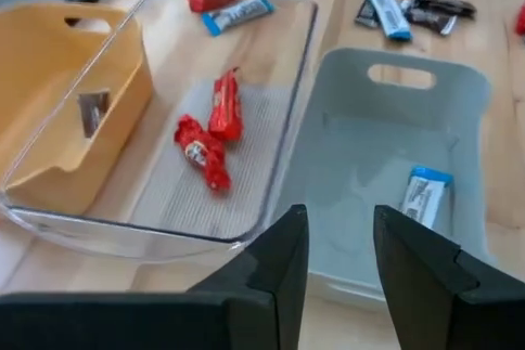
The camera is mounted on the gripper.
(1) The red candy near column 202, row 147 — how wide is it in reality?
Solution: roughly 3.0 centimeters
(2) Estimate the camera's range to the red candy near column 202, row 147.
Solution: roughly 30.5 centimeters
